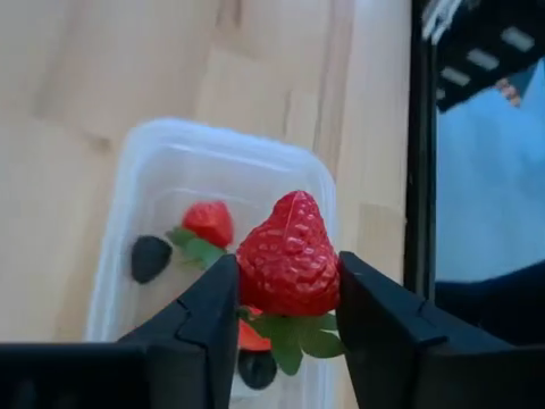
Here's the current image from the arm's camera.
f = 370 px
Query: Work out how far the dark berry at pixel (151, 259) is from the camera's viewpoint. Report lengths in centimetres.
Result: It's 20.7 cm away.
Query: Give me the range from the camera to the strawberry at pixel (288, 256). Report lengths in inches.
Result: I'd say 3.8 in.
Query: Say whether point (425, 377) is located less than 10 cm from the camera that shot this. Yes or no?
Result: yes
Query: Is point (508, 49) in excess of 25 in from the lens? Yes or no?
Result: no
